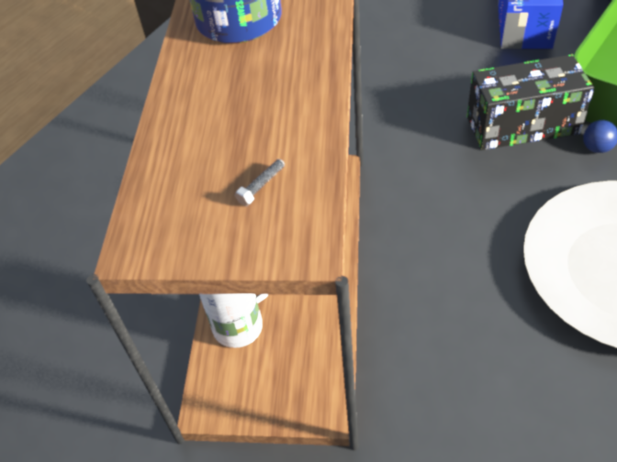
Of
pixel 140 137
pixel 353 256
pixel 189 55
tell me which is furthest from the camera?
pixel 353 256

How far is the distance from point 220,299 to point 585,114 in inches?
20.68

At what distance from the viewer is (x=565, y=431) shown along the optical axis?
688 mm

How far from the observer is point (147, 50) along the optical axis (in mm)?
1114

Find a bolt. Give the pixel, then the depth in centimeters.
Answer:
(258, 183), 52.5 centimeters

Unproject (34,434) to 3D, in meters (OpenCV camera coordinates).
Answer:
(-0.279, 0.208, 0.726)

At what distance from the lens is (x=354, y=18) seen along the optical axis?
751mm

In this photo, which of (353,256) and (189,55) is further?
(353,256)

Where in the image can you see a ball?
(600, 137)

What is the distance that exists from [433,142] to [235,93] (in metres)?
0.404

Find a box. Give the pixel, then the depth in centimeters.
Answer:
(528,102), 87.1 centimeters

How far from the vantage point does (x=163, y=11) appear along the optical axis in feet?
7.668

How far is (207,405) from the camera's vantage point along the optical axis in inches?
28.08

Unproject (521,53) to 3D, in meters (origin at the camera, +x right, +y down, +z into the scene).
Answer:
(0.305, -0.254, 1.037)

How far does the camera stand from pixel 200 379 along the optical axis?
0.731m

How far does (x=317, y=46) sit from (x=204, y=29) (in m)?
0.102

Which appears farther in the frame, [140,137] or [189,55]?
[189,55]

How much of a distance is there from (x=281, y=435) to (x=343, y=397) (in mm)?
72

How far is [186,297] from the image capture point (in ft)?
2.682

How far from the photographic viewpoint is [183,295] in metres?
0.819
